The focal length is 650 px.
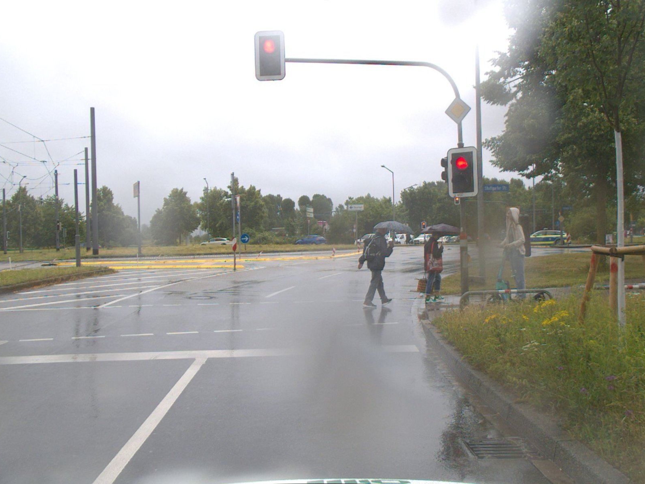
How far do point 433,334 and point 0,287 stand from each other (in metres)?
11.6

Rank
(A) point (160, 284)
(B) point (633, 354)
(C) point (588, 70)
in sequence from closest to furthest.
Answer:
(B) point (633, 354)
(C) point (588, 70)
(A) point (160, 284)

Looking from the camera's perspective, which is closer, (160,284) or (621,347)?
(621,347)

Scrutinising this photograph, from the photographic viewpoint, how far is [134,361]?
7850mm

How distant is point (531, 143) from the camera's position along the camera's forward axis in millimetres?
21487

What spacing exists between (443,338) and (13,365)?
5.45m

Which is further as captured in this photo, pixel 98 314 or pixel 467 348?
pixel 98 314

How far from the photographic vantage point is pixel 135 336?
385 inches

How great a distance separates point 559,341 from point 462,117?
9.15m

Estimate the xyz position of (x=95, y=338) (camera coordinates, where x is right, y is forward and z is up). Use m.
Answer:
(-3.32, 9.53, -1.34)

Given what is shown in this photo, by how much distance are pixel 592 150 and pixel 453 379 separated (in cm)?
1535

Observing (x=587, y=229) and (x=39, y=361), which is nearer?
(x=39, y=361)

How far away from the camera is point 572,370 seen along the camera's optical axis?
514 centimetres

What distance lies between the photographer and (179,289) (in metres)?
17.9

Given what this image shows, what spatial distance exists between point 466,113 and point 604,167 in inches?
465

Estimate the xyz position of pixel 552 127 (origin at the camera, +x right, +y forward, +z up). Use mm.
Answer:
(7316, 20646, 3467)

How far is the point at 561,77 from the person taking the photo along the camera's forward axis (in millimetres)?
6636

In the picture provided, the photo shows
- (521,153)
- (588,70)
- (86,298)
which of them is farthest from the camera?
(521,153)

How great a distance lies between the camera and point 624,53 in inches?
259

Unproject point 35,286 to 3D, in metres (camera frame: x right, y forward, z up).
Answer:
(-7.85, 17.83, -1.16)

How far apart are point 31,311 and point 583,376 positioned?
11.2 meters

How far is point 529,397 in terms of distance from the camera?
18.2 feet

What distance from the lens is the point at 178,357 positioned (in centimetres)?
815
